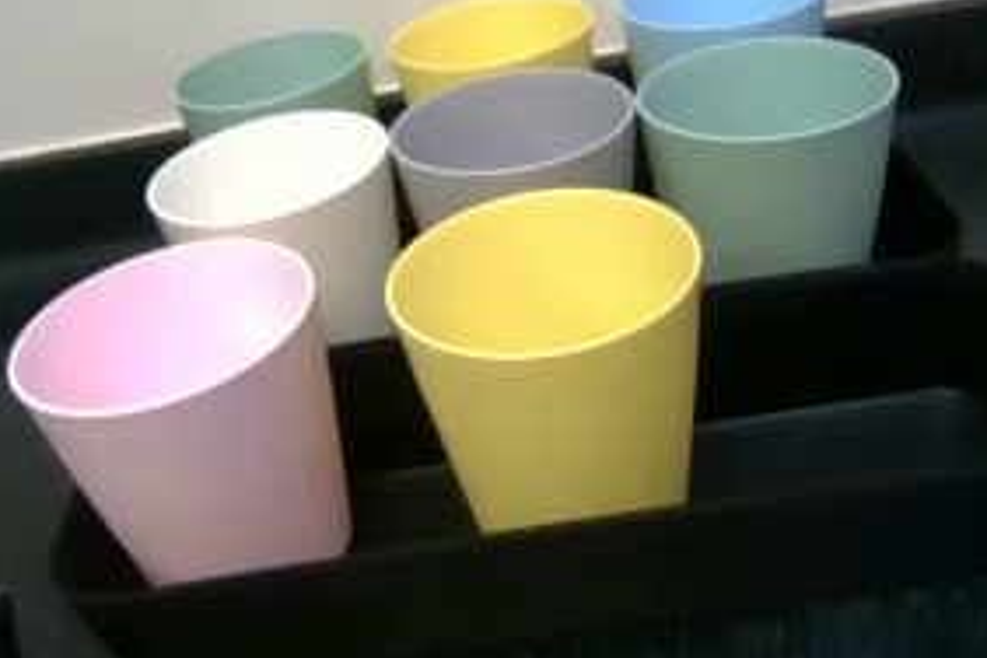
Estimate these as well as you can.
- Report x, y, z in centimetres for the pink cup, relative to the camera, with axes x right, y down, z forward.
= (-7.0, 1.9, 25.6)
